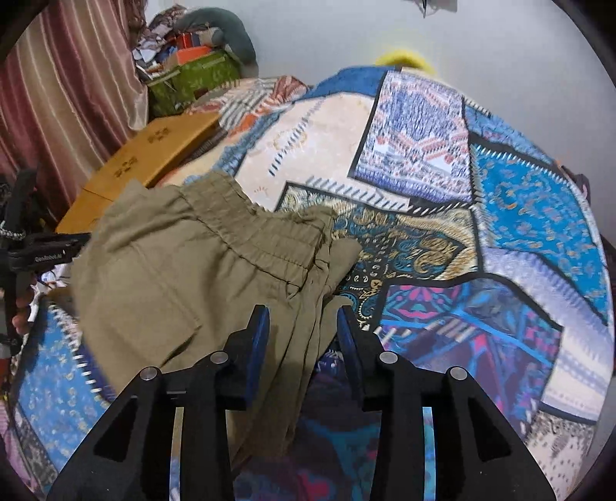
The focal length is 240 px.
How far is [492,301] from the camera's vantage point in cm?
11.7

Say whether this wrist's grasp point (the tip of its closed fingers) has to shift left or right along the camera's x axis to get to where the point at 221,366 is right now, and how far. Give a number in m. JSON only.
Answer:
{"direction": "left", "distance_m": 0.028}

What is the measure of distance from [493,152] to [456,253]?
0.890 feet

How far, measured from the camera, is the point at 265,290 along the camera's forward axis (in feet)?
0.53

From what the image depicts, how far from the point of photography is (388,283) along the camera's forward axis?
174mm

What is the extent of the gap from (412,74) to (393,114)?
0.18 metres

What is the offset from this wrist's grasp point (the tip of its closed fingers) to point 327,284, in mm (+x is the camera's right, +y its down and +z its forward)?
(18, -16, 37)

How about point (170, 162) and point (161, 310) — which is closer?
point (161, 310)

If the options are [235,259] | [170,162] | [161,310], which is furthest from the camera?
[170,162]

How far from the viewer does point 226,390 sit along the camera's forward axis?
6.3 cm

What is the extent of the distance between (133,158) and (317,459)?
719 millimetres

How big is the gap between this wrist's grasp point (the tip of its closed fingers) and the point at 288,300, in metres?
0.03

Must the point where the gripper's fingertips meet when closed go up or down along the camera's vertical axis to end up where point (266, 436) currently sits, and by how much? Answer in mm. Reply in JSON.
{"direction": "down", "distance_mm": 72}

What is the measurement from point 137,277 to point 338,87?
1.530ft

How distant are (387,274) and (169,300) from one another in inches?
6.53

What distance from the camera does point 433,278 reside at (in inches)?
6.08

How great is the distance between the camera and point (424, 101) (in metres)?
0.32

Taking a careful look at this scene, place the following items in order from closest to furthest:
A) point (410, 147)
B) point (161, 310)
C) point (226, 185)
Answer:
point (161, 310) < point (226, 185) < point (410, 147)

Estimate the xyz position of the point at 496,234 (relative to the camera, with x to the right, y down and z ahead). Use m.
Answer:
(0.181, -0.019, 0.164)

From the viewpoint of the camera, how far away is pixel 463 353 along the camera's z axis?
0.11 metres

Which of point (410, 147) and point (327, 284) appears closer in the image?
point (327, 284)

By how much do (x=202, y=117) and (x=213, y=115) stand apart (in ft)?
0.12

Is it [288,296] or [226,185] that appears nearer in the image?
[288,296]

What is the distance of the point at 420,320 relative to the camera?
135 millimetres

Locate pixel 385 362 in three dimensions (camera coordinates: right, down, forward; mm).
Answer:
(29, 36, 72)

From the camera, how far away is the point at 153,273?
15.5 centimetres

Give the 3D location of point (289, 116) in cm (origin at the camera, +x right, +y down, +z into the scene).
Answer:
(-2.0, -24.9, 37.4)
